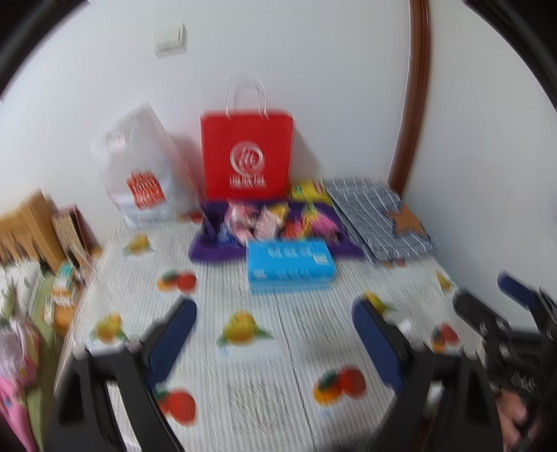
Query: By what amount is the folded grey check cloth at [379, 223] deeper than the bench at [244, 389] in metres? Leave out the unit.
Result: 0.321
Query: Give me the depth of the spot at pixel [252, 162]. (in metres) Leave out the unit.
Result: 0.529
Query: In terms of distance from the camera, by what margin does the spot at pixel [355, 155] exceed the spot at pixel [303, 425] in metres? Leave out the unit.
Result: 0.475
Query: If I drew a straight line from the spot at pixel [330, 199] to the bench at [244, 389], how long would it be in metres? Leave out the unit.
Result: 0.561
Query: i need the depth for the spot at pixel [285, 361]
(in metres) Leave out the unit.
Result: 0.279
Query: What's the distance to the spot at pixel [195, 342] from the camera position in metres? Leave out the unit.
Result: 0.287
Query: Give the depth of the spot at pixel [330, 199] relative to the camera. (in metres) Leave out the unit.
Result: 0.637
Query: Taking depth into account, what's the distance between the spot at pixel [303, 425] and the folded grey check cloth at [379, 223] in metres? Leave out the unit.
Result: 0.534
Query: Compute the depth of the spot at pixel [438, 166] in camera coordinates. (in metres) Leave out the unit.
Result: 0.530
